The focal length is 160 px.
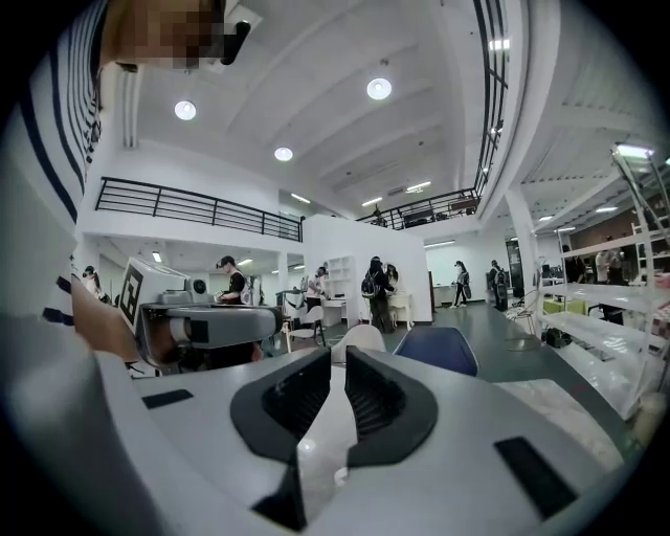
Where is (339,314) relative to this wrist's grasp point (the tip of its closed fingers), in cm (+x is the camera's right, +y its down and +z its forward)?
(11.5, 125.5, 429.1)

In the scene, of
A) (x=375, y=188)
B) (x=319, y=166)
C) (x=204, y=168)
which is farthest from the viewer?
(x=375, y=188)

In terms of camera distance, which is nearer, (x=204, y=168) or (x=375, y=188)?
(x=204, y=168)

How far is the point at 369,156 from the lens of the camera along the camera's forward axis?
5.177 m

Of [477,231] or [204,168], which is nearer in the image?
[204,168]

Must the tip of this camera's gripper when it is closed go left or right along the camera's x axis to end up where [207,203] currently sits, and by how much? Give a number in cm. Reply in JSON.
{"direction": "left", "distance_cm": 322.0}

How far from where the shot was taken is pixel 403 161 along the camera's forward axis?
5.363 meters

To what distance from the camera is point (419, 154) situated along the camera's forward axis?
4911 mm

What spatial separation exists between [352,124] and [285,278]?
5316mm

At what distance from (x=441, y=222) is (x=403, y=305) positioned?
9.547 ft

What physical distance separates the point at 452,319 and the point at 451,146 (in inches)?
222.45

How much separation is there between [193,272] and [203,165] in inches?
200.38

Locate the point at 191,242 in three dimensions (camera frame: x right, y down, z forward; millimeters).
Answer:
(-3385, -619, 2901)

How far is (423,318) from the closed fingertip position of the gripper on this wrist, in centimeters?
374.3

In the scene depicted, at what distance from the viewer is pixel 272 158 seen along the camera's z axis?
4.694 meters

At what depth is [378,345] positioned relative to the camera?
939mm

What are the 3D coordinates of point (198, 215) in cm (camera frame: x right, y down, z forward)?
(-339.6, -132.8, 306.2)

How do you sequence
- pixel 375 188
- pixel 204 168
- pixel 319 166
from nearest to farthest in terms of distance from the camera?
1. pixel 204 168
2. pixel 319 166
3. pixel 375 188

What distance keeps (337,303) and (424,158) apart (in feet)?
21.186

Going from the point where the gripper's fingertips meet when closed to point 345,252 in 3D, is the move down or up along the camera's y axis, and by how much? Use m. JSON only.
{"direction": "up", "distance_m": 0.495}

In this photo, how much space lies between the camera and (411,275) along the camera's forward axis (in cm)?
338.5

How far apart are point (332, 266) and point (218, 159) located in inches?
182.42

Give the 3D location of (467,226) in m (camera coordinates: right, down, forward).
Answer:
(3.812, -1.224, 3.723)

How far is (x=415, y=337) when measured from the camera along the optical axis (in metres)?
0.757

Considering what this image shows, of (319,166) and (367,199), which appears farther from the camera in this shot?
(367,199)

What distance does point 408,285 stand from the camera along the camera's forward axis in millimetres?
3397

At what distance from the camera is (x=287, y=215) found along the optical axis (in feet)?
20.936
